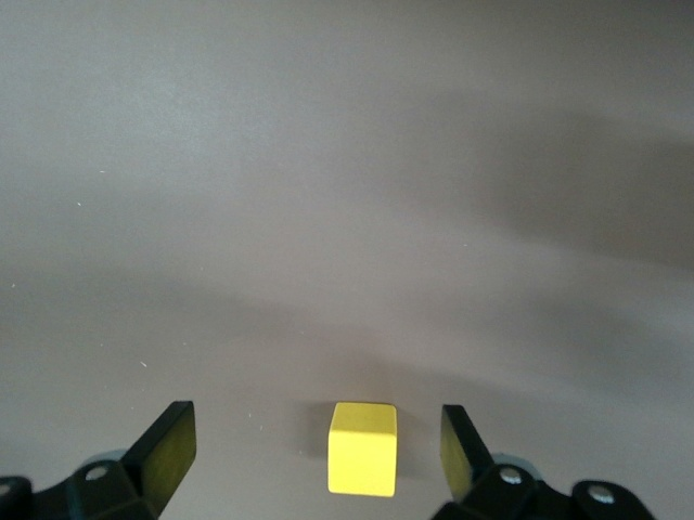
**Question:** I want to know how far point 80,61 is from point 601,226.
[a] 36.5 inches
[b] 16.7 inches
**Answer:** b

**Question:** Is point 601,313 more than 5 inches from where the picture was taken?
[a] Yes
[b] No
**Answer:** a

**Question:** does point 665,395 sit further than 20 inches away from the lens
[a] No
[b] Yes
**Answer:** a

